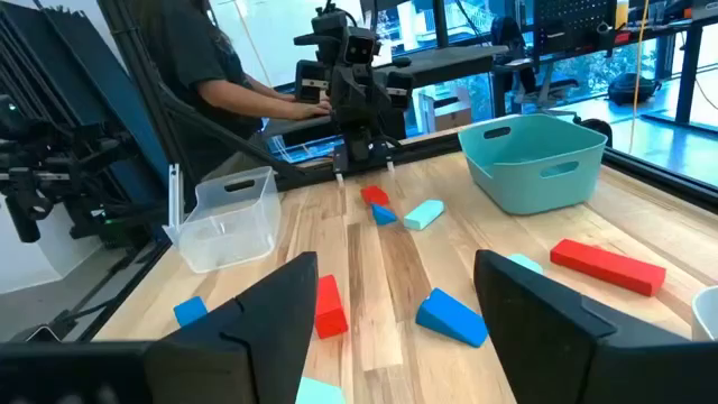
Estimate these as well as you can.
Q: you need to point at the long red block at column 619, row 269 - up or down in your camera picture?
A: Down.
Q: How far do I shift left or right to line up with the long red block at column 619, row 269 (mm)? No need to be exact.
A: Right by 221 mm.
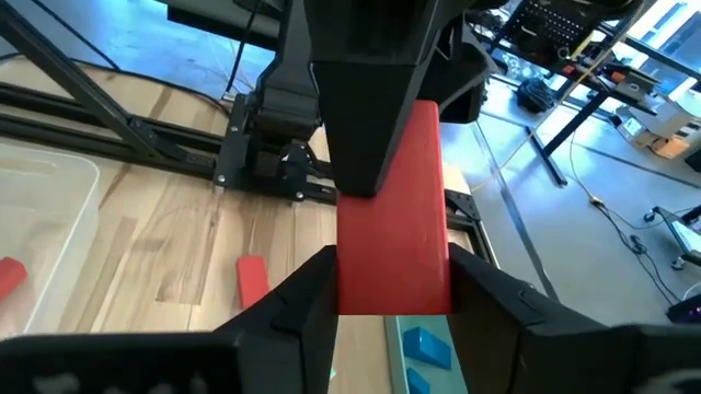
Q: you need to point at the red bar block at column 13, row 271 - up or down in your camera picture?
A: Down.
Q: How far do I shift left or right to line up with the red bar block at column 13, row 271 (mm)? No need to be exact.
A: Left by 314 mm.
